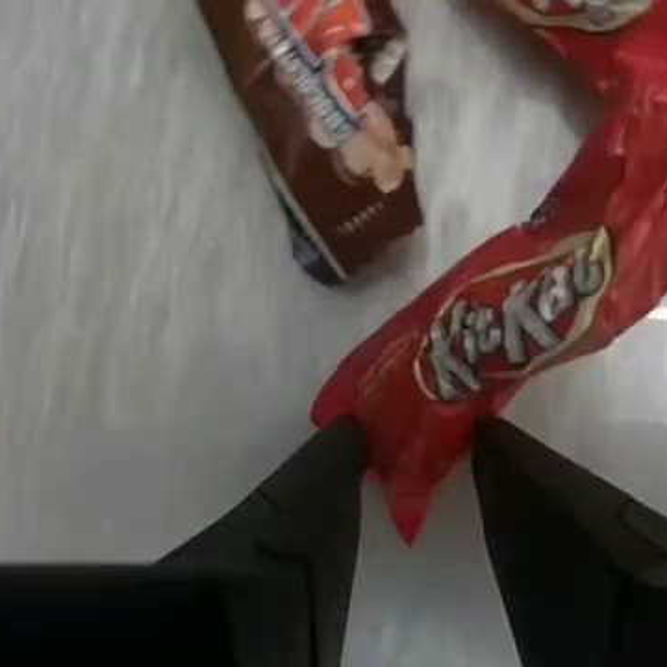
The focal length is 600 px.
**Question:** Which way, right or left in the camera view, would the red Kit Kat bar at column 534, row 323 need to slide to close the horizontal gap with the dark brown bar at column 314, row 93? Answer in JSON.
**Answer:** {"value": "left"}

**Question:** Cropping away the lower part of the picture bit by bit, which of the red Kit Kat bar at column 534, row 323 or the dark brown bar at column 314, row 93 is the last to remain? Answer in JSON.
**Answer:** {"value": "the dark brown bar"}

